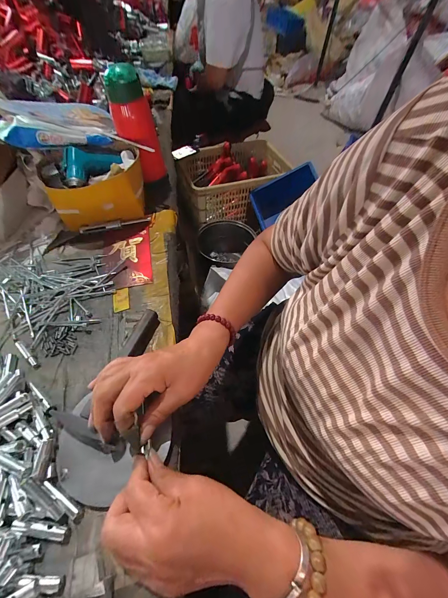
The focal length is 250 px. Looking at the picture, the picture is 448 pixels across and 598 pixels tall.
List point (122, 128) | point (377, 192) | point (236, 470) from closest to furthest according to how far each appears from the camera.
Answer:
point (377, 192) → point (122, 128) → point (236, 470)

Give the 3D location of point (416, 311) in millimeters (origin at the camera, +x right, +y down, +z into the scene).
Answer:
(144, 10, 189)

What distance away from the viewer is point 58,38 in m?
0.995

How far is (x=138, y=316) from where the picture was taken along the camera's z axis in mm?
391

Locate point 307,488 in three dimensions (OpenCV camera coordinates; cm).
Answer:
(12.3, 27.8, 37.2)

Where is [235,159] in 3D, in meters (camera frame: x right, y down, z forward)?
(0.069, -0.852, 1.550)

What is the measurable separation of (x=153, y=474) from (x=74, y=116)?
0.753 m

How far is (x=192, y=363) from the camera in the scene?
0.930 feet

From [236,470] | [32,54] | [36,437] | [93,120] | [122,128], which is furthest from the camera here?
[32,54]

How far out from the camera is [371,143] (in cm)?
22.1

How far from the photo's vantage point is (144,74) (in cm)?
115.9

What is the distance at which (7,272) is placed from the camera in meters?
0.440

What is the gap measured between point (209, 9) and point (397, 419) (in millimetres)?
1589

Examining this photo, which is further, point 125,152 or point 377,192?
point 125,152

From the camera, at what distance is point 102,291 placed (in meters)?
0.423

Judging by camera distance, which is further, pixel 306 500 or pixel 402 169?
pixel 306 500

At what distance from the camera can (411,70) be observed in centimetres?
169.5

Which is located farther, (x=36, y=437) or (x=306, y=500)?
(x=306, y=500)

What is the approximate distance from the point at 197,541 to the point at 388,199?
32.0 centimetres

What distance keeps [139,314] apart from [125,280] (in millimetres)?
79

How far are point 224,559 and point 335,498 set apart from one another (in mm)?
217

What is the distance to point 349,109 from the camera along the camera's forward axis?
217.7cm

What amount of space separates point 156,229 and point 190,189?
809 mm
